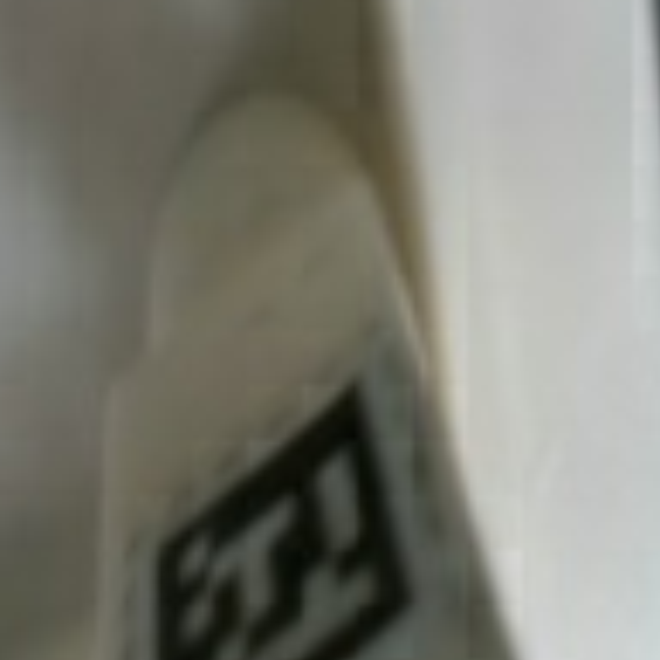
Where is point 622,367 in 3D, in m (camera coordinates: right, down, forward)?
(0.034, 0.002, 0.129)

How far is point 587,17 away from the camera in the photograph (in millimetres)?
120

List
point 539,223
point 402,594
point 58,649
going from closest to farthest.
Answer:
point 402,594 < point 539,223 < point 58,649

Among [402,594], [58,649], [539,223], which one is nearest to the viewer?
[402,594]

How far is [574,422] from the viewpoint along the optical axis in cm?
13.0

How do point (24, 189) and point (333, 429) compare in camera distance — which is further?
point (24, 189)

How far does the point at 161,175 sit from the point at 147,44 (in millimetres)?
10

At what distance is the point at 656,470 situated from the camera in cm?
13.3

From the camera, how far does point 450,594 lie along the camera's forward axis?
0.254ft

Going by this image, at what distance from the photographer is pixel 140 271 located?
0.481ft

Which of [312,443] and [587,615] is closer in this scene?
[312,443]

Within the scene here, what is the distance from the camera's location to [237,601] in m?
0.087

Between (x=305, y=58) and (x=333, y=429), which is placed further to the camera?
(x=305, y=58)

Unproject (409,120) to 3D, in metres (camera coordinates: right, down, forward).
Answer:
(0.009, -0.013, 0.120)

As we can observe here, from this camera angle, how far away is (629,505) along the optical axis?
5.25 inches

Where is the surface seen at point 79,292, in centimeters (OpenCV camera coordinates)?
(-3.4, -0.3, 14.6)

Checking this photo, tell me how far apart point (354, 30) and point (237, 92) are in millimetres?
16

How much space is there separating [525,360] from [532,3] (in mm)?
24

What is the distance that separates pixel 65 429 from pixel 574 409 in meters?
0.069

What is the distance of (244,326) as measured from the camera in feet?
0.361

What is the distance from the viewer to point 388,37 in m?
0.122

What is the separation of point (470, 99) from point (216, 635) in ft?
0.164
